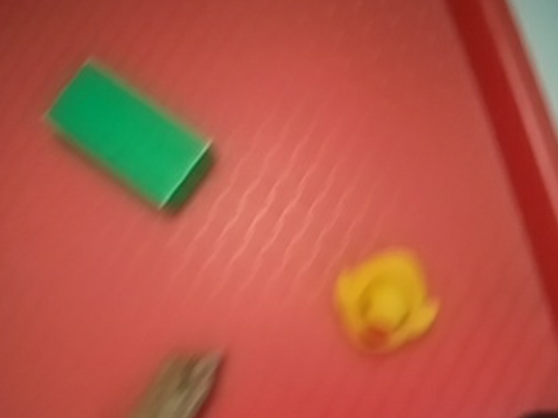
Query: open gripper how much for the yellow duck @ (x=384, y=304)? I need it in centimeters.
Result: Looks like 3.3 centimeters.
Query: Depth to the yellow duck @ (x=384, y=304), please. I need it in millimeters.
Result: 194 millimeters.
